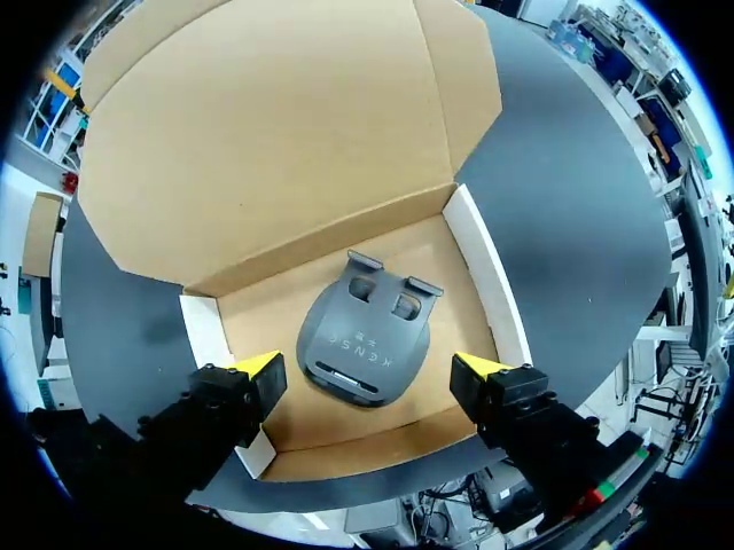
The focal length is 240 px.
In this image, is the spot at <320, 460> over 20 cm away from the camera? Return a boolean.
False
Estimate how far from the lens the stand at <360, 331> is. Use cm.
13.3 cm.
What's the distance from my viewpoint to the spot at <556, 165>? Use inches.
6.7 in.
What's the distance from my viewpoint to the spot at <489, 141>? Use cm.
17.4 cm.
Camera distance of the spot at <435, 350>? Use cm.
14.9 cm.
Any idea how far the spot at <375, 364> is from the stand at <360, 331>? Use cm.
2.1 cm.
